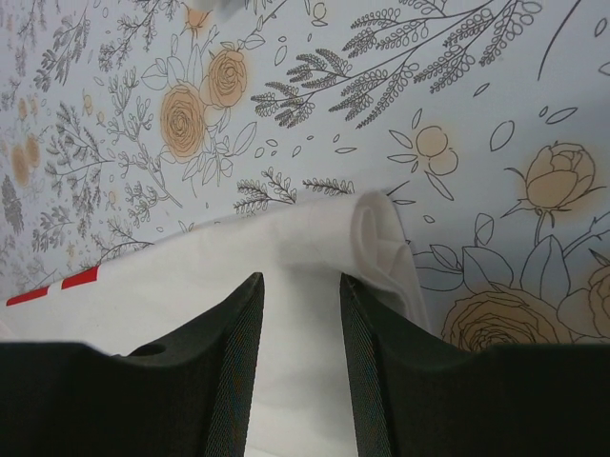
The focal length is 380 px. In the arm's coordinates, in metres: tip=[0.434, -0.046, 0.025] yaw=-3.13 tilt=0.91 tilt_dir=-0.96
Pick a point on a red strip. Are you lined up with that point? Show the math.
Red strip: at (90, 275)
Spot straight below the gripper: (318, 274)
Gap right in the picture ≈ -0.218 m
Gap up in the picture ≈ -0.037 m
Picture right, in the arm's axes = (cos(yaw), sin(yaw)) = (cos(-3.13), sin(-3.13)) = (-1.000, -0.012)
Picture up, in the arm's axes = (-sin(yaw), cos(yaw)) = (0.012, -1.000)
Move = gap right × picture right + gap up × picture up = -0.218 × (-1.000, -0.012) + (-0.037) × (0.012, -1.000) = (0.218, 0.040) m
Target = tip + move = (0.434, -0.046) + (0.218, 0.040) = (0.652, -0.006) m
Distance to move = √(0.218² + 0.040²) = 0.222 m
Lined up (within 0.02 m)? 0.222 ≥ 0.02, so no
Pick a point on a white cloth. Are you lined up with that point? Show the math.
White cloth: at (151, 290)
Spot straight below the gripper: (318, 274)
Gap right in the picture ≈ -0.130 m
Gap up in the picture ≈ -0.032 m
Picture right, in the arm's axes = (cos(yaw), sin(yaw)) = (cos(-3.13), sin(-3.13)) = (-1.000, -0.012)
Picture up, in the arm's axes = (-sin(yaw), cos(yaw)) = (0.012, -1.000)
Move = gap right × picture right + gap up × picture up = -0.130 × (-1.000, -0.012) + (-0.032) × (0.012, -1.000) = (0.130, 0.034) m
Target = tip + move = (0.434, -0.046) + (0.130, 0.034) = (0.564, -0.012) m
Distance to move = √(0.130² + 0.034²) = 0.134 m
Lined up (within 0.02 m)? 0.134 ≥ 0.02, so no
